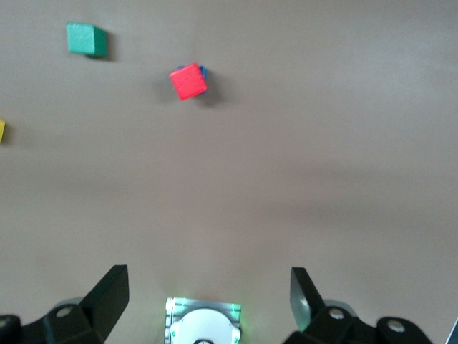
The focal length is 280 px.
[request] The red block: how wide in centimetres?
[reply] 5.1 cm.
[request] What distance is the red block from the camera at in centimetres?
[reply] 47.5 cm.
